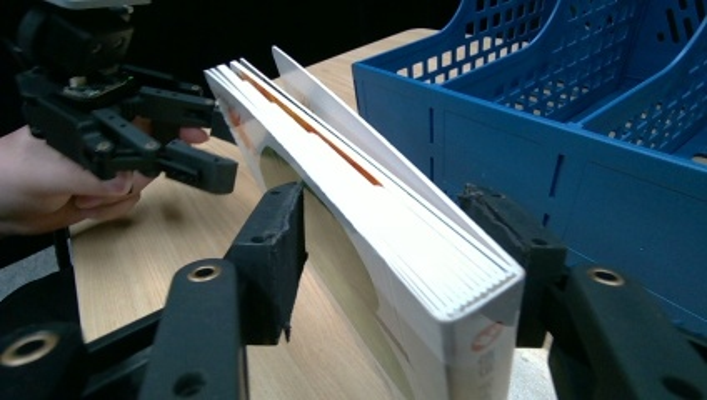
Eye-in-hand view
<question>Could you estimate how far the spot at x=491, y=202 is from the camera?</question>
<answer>9.3 cm.</answer>
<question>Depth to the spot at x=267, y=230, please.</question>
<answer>8.0 cm.</answer>
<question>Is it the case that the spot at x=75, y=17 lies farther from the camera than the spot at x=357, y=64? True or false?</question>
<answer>False.</answer>
